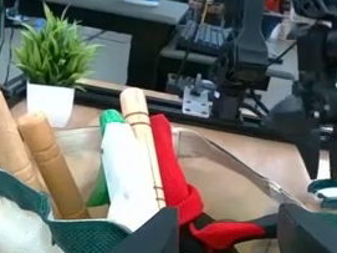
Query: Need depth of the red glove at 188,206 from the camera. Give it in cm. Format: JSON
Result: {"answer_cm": 25.8}
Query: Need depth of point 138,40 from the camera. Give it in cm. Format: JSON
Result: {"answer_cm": 105.0}
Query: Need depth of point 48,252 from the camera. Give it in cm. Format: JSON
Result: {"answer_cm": 19.4}
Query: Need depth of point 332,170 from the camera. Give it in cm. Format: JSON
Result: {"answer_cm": 54.7}
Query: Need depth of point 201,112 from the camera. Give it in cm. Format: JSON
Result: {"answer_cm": 75.1}
